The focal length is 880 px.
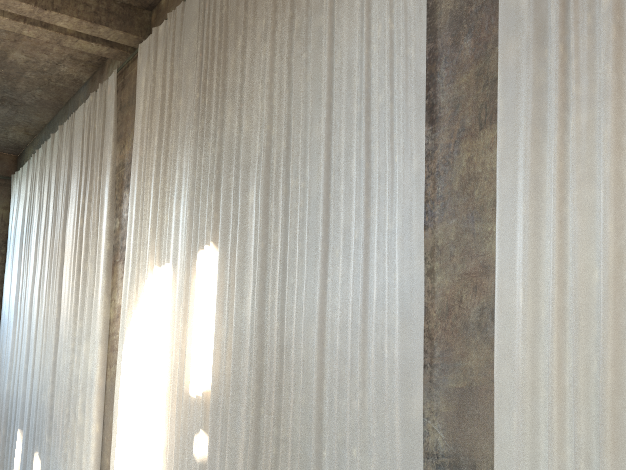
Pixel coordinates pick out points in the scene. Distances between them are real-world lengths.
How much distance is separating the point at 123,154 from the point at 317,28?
22.1 feet

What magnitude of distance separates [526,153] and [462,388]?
204 cm

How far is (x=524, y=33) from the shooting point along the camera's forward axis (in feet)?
24.6

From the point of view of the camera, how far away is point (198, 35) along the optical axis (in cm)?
1347

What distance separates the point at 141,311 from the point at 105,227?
2693mm

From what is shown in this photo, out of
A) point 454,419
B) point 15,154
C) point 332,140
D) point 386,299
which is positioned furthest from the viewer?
point 15,154

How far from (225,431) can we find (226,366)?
816 millimetres

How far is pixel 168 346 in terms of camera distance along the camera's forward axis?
41.3 ft

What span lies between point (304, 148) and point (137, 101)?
6040 millimetres

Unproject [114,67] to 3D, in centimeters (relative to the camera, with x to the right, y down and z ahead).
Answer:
(-386, -323, 1728)

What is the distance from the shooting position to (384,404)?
8195 millimetres

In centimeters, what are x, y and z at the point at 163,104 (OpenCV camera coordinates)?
(-241, -208, 1431)

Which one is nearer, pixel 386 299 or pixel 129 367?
pixel 386 299

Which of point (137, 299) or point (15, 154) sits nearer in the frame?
point (137, 299)

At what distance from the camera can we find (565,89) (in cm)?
702

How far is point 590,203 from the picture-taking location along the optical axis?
662 centimetres

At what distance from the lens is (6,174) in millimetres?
23098

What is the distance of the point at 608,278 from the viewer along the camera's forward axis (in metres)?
6.26

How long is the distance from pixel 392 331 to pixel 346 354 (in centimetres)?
75

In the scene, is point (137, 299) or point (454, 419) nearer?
point (454, 419)

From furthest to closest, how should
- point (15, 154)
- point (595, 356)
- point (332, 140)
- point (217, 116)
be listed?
1. point (15, 154)
2. point (217, 116)
3. point (332, 140)
4. point (595, 356)

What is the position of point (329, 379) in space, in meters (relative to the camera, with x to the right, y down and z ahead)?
(0.17, 1.49, 9.01)

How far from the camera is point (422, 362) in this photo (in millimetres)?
7880
